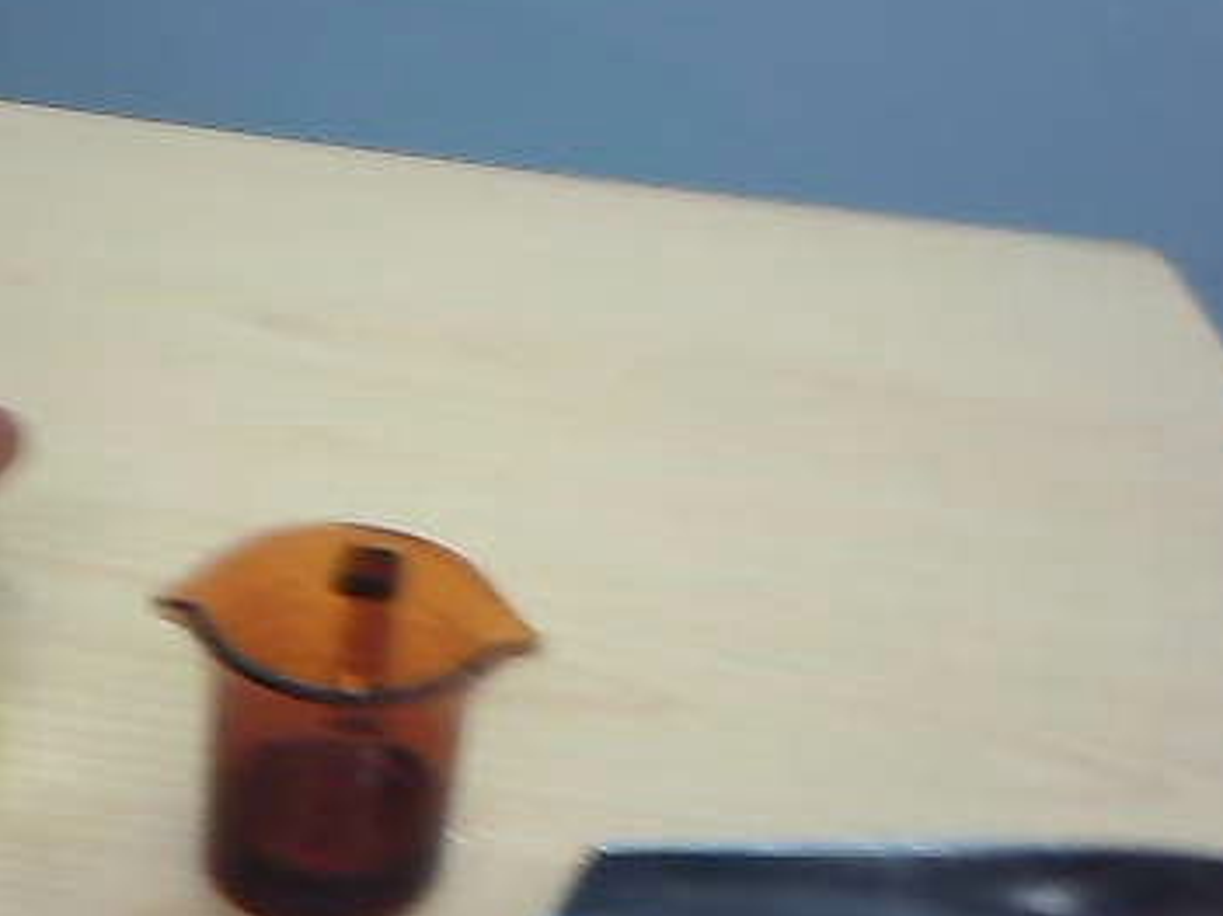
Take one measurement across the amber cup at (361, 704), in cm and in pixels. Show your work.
True span ≈ 7.8 cm
Opposite edges: (328, 525), (400, 912)
Span in the image = √((400 − 328)² + (912 − 525)²) = 394 px
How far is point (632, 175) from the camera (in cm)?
172.4
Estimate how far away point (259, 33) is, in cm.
166.4
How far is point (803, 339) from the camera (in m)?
0.57
